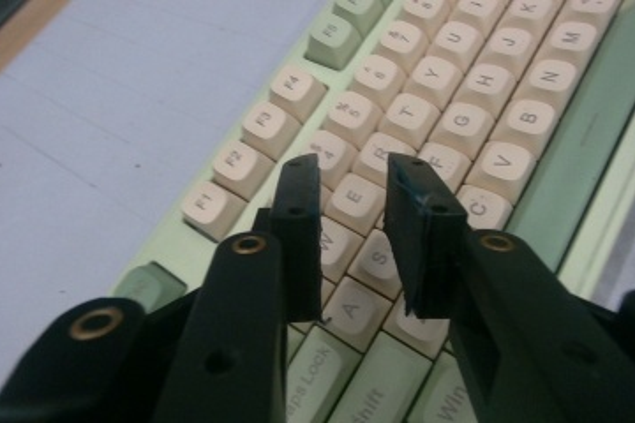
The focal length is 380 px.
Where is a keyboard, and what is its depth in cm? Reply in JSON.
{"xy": [519, 90], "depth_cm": 13.6}
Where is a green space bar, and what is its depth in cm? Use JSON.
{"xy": [560, 189], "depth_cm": 11.8}
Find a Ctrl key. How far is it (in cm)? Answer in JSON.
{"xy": [323, 363], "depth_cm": 11.2}
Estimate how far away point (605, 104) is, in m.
0.12
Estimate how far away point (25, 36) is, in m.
0.31
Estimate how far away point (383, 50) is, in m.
0.15
